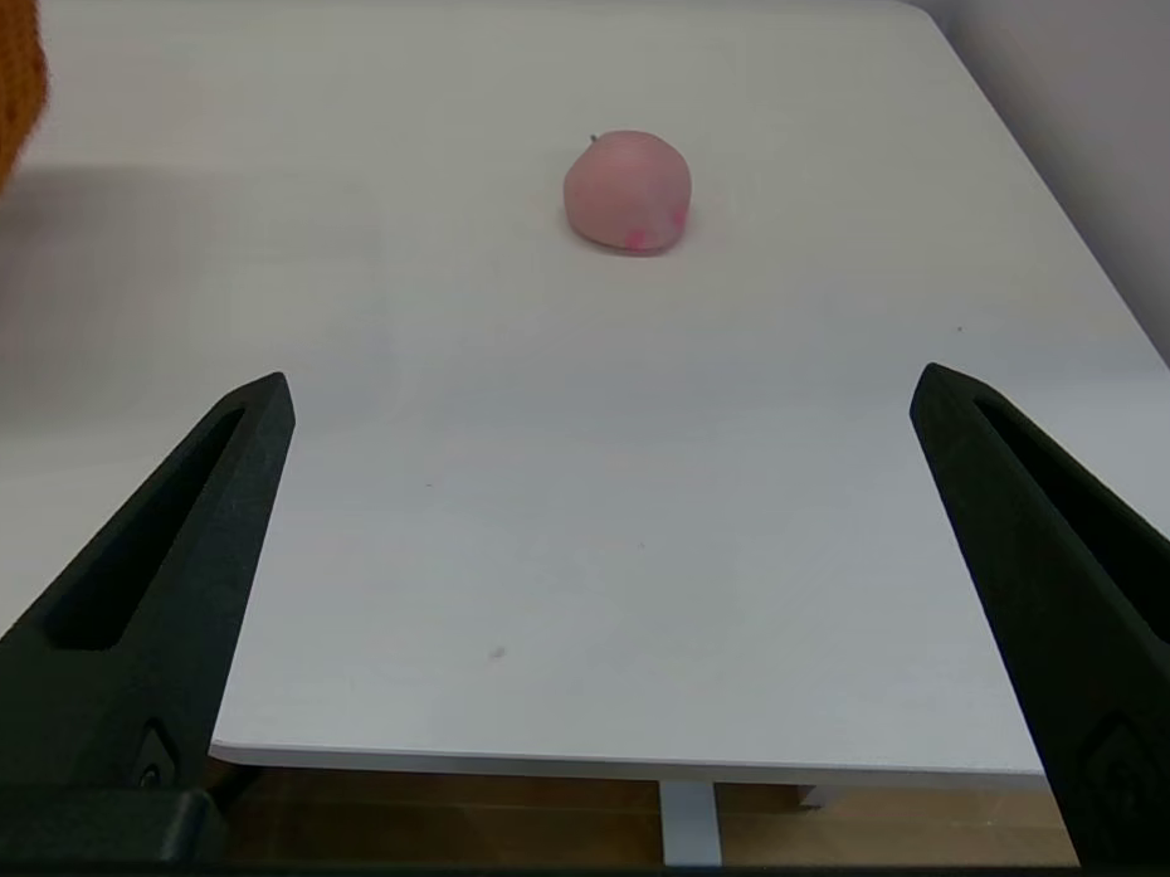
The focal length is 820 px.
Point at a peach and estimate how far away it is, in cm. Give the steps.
Position in the image: (629, 191)
Edges: (563, 183), (689, 201)
Size in pixels = √((689 − 563)² + (201 − 183)²) = 127 px
Physical size ≈ 6.4 cm
Depth = focal length × physical size ÷ size in pixels = 820 × 6.4 ÷ 127 = 41.3 cm
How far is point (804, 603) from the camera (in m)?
0.278
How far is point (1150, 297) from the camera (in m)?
0.398
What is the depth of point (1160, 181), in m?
0.395
